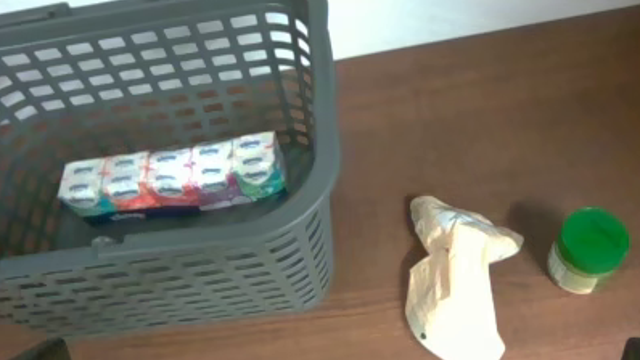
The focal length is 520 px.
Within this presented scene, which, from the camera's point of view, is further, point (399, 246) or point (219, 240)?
point (399, 246)

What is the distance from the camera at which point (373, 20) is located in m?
0.777

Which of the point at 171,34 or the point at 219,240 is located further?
the point at 171,34

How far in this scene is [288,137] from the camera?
2.301 ft

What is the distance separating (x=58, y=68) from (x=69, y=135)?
0.094m

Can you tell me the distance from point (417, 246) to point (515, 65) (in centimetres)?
33.6

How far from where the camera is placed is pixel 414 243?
63.5cm

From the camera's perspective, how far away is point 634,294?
0.553 meters

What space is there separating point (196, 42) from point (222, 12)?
5.2 centimetres

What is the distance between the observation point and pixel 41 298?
44.2 centimetres

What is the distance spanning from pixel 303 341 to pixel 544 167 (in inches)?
14.70

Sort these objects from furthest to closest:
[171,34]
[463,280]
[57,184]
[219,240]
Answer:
1. [57,184]
2. [171,34]
3. [463,280]
4. [219,240]

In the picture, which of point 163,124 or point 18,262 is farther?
point 163,124

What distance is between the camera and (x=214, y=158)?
0.633 metres

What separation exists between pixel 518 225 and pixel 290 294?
29.6cm

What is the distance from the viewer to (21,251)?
0.634 meters

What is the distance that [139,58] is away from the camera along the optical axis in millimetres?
585

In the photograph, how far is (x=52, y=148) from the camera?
68.1 centimetres

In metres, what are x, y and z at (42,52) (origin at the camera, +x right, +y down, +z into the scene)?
(-0.304, -0.141, 0.589)

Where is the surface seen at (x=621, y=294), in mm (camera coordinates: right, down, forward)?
(333, 127, 556)

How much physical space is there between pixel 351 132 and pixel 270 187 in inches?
6.44

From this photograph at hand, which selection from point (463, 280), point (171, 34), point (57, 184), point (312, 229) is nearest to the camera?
point (312, 229)

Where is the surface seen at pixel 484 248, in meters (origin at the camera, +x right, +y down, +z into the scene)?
(0.174, 0.072, 0.542)
